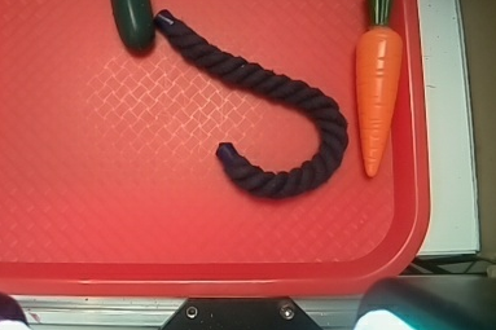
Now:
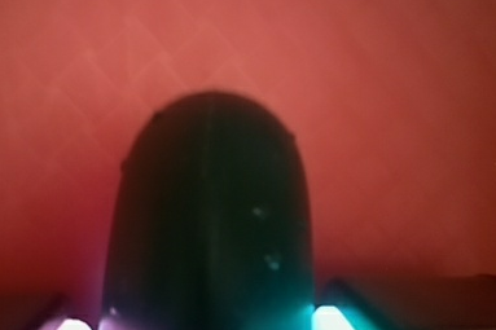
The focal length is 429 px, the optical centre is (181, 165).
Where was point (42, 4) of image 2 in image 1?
out of view
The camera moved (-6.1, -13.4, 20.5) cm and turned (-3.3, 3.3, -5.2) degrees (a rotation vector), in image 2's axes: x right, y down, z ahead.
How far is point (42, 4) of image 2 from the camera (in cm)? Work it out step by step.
Same point in image 1: out of view, so can't triangulate
Depth by eye ~ 7.7 cm
